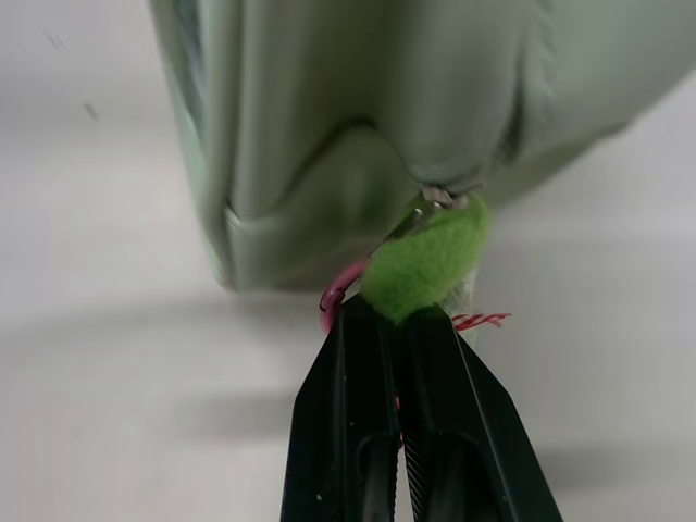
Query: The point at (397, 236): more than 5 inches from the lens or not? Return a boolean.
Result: false
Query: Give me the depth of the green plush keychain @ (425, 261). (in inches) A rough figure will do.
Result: From the lens, the green plush keychain @ (425, 261) is about 3 inches away.
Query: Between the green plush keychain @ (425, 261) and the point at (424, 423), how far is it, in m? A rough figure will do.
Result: As the crow flies, the point at (424, 423) to the green plush keychain @ (425, 261) is 0.03 metres.
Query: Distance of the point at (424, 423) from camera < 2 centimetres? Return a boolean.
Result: false
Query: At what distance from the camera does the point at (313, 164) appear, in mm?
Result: In camera coordinates, the point at (313, 164) has a depth of 82 millimetres.
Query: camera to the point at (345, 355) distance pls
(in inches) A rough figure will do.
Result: From the lens, the point at (345, 355) is about 3 inches away.
